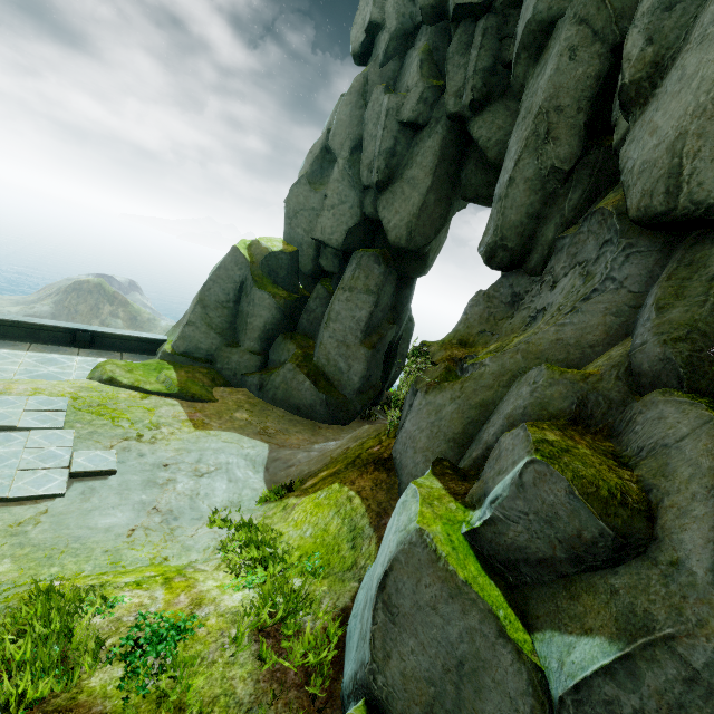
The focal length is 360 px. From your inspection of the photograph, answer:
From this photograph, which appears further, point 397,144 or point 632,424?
point 397,144

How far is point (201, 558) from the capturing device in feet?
21.0

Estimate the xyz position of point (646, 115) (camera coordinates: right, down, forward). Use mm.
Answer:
(4349, -3629, 5363)

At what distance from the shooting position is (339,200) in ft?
47.1

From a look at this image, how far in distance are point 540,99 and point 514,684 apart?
893 centimetres

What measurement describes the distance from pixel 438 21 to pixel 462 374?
471 inches

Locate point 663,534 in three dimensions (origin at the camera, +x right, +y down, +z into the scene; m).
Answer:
(2.20, 1.28, 2.57)

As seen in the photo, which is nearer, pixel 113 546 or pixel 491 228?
pixel 113 546

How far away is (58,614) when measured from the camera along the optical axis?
4027mm

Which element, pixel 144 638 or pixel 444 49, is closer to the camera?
pixel 144 638

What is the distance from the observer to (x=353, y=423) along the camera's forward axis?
13797 mm

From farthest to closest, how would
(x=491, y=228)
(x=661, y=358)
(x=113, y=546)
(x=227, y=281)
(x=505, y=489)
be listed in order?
(x=227, y=281) → (x=491, y=228) → (x=113, y=546) → (x=661, y=358) → (x=505, y=489)

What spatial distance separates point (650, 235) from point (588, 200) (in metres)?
2.17

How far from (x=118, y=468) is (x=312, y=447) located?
4.71 m

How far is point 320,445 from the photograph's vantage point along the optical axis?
10.3 meters

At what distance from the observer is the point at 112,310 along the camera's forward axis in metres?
46.2

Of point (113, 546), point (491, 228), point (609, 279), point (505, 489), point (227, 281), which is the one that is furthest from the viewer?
point (227, 281)

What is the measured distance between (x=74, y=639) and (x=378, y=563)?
3.19 metres

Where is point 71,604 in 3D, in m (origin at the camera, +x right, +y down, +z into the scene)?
(-3.27, 2.84, 4.10)

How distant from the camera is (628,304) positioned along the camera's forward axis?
16.9 feet

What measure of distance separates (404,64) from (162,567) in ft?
54.5

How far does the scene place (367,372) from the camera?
44.9 feet

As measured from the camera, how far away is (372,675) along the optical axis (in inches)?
129
